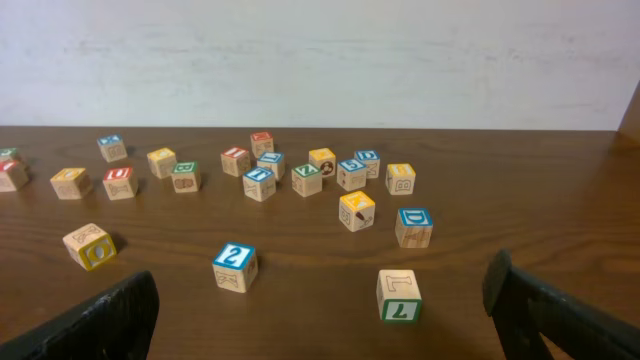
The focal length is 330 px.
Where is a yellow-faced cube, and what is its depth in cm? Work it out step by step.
Location: (87, 241)
Edges: (80, 228), (100, 264)
Size in pixels = sqrt((100 - 80)**2 + (264 - 228)**2) = 41 px
Actual size ~ 4.1 cm
Depth = focal length * actual size / size in pixels = 330 * 4.1 / 41 = 33.0 cm
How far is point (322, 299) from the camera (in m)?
0.29
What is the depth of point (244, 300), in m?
0.29
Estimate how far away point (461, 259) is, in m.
0.33
